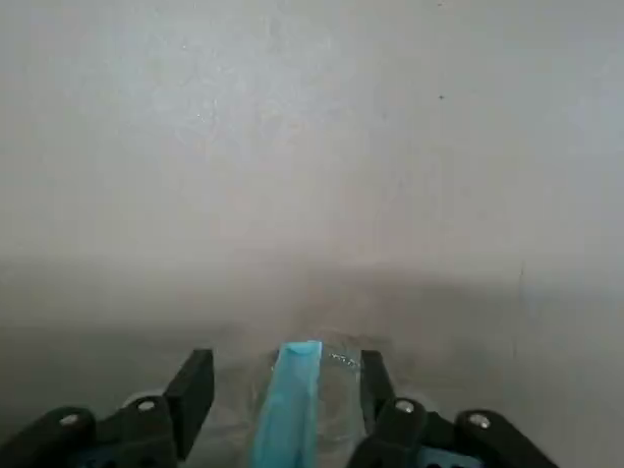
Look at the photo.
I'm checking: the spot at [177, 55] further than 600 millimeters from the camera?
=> No.
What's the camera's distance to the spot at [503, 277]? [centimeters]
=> 24.7 centimeters.
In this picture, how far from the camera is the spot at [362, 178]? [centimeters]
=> 24.6 centimeters.
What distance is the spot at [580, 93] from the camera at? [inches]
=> 9.2 inches.
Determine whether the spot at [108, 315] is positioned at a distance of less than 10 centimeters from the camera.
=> No.
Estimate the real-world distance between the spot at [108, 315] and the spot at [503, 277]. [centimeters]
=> 26.2 centimeters.
